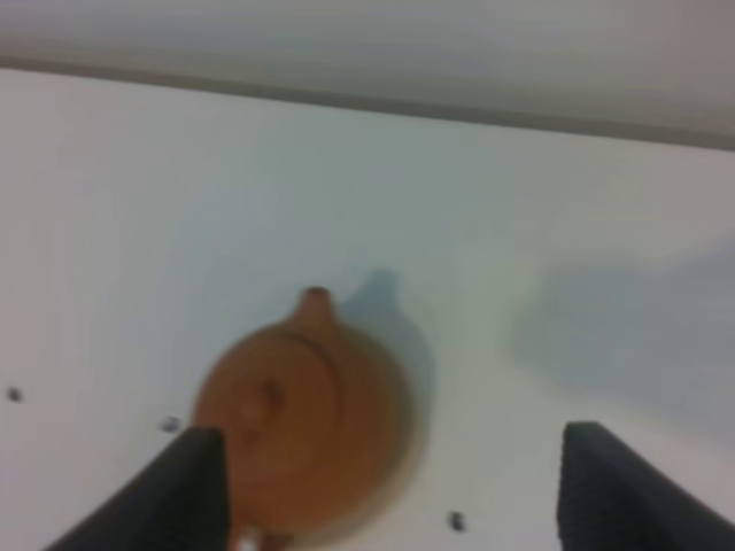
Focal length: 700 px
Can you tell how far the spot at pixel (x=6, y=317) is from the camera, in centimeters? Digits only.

38.8

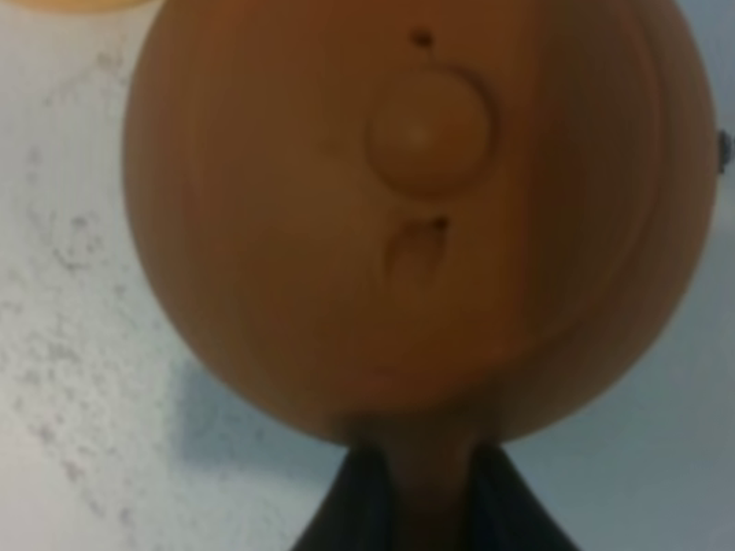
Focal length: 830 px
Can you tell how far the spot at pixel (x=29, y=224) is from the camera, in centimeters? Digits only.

17.4

